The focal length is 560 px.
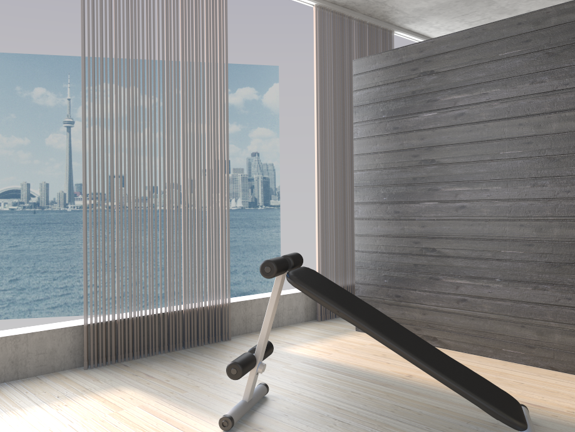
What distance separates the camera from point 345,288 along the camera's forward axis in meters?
5.00

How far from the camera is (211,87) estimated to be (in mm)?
4029

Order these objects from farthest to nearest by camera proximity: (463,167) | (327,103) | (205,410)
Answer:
(327,103) → (463,167) → (205,410)

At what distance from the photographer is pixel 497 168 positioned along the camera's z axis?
350 cm

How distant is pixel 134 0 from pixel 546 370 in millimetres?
3449

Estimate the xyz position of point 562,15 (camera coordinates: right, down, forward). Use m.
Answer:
(1.59, -1.16, 3.19)

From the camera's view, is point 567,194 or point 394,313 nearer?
point 567,194

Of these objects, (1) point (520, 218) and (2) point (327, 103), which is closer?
(1) point (520, 218)

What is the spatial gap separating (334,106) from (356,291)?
1.65 metres

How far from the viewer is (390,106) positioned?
162 inches

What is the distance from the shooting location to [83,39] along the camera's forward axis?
340cm

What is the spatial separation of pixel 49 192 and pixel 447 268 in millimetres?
31103

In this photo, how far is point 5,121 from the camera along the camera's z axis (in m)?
30.8

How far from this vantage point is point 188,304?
391 centimetres

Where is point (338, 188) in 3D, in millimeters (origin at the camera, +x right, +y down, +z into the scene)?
(456, -246, 4953)

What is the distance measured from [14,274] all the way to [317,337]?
101 ft

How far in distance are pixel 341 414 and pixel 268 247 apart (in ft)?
103

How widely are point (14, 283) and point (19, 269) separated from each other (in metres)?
0.83

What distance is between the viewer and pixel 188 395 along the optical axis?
2914mm

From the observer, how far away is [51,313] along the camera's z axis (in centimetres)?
3137

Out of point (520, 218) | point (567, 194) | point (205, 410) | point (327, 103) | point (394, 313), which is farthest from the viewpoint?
point (327, 103)

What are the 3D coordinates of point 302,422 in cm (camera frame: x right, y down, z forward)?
(7, 93, 252)

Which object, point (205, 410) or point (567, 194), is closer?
point (205, 410)
